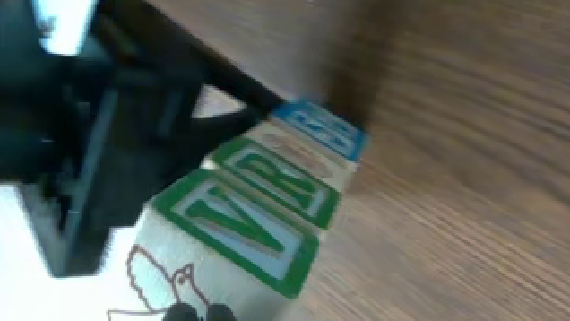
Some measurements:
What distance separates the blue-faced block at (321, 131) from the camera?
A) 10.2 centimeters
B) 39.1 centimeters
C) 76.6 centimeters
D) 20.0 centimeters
D)
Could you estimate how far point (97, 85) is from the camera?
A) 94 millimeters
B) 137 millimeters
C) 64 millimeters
B)
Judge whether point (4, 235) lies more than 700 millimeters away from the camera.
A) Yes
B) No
B)
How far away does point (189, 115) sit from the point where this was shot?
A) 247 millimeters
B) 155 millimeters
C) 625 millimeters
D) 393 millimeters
B)
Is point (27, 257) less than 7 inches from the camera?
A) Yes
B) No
B)
